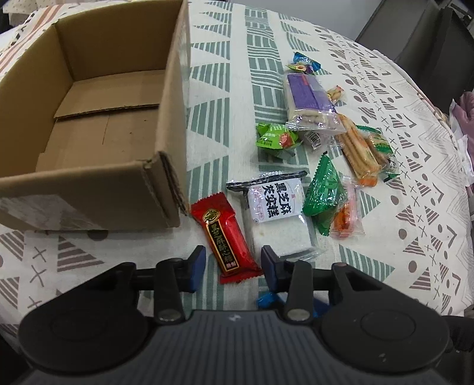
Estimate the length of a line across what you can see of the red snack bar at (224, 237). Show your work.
True span ≈ 6.7 cm
Edge pixels: (207, 197), (242, 281)
Apparent span = √((242 − 207)² + (281 − 197)²) = 91 px
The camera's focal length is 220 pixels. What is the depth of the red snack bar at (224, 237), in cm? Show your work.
Distance = focal length × true span ÷ apparent span = 220 × 6.7 ÷ 91 = 16.2 cm
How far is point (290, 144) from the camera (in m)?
0.193
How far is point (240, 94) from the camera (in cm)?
24.4
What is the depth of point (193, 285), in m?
0.094
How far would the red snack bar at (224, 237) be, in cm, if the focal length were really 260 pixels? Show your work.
Distance = focal length × true span ÷ apparent span = 260 × 6.7 ÷ 91 = 19.1 cm
